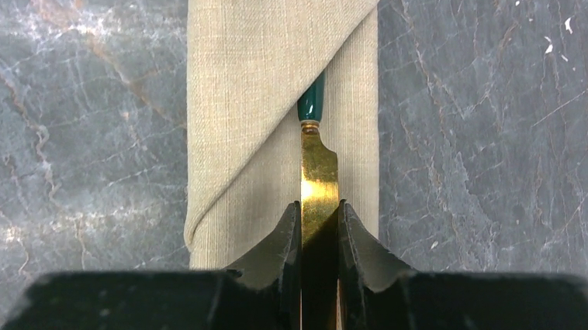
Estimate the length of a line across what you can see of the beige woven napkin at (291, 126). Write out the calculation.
Actual size: about 8.5 cm
Edges: (188, 125), (376, 128)
Size in pixels = sqrt((376 - 188)^2 + (128 - 125)^2) = 188 px
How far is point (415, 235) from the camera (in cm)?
20.5
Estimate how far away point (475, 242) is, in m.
0.23
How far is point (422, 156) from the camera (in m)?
0.20
